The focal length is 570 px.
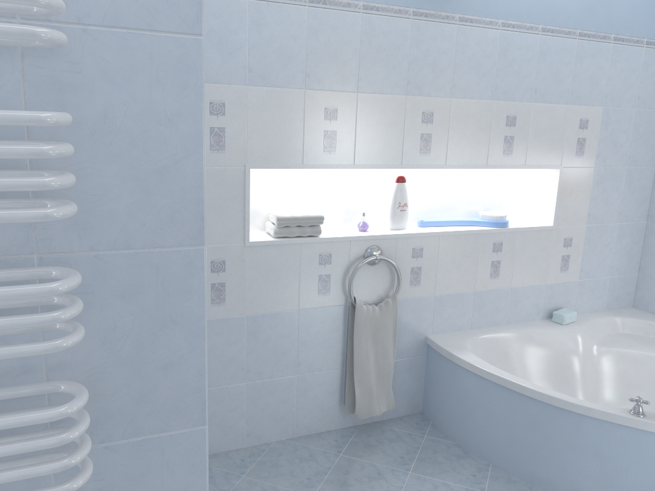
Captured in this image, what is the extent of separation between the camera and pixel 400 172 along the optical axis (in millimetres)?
2938

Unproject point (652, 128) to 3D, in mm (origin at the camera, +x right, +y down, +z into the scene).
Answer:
(1910, -689, 3332)

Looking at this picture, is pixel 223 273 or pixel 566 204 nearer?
pixel 223 273

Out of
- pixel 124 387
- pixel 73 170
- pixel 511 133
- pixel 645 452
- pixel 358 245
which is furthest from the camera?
pixel 511 133

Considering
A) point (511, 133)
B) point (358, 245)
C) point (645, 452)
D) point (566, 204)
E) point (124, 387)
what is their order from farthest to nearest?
point (566, 204) > point (511, 133) > point (358, 245) > point (645, 452) > point (124, 387)

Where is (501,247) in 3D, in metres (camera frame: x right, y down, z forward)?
(0.94, 0.01, 3.07)

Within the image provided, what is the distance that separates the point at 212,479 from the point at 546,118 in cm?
243

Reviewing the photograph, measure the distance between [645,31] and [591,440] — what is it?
2254 millimetres

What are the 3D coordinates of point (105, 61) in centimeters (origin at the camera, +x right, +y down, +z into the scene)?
(-32, -27, 83)

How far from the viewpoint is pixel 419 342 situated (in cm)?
299

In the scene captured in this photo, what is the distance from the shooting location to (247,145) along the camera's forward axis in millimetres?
2395

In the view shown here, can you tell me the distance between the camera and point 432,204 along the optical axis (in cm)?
306

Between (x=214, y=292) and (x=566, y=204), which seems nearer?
(x=214, y=292)

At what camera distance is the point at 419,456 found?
2.69 metres

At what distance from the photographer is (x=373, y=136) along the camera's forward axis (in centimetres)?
262

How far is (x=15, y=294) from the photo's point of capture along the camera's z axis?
0.72m

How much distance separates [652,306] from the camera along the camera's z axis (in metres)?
3.49

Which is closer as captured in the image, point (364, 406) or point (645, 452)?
point (645, 452)

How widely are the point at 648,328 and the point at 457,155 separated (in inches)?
65.4

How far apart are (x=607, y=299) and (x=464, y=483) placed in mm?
1662

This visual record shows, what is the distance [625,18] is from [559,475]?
239 cm

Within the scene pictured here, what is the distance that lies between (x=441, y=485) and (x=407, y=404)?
1.98 ft

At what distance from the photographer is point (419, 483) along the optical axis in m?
2.49
